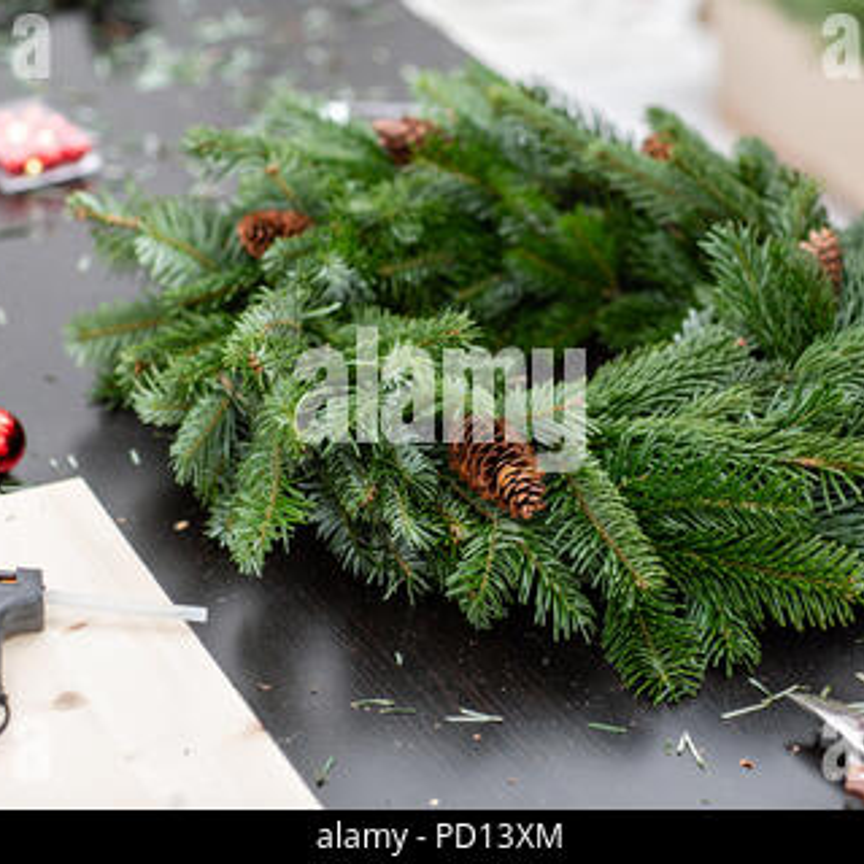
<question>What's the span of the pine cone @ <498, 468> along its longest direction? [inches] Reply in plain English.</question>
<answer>The longest visible dimension of the pine cone @ <498, 468> is 2.7 inches.</answer>
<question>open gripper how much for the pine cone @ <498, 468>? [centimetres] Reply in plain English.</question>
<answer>Side to side, the width of the pine cone @ <498, 468> is about 4.3 centimetres.</answer>
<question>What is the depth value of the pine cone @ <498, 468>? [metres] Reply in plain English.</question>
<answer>Measured from the camera, the pine cone @ <498, 468> is 1.246 metres away.</answer>
